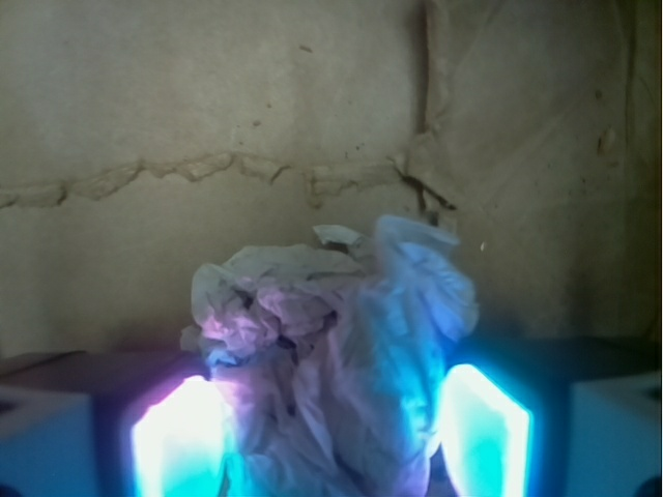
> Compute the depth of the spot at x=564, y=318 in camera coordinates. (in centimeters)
7.8 cm
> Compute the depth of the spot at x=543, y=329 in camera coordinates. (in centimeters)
7.8 cm
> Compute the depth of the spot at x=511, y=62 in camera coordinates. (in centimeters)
7.2 cm
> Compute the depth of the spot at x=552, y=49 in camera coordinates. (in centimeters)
7.2 cm
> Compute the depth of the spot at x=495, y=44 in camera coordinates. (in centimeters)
7.1 cm
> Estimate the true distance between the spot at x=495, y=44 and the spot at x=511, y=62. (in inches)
0.2 in
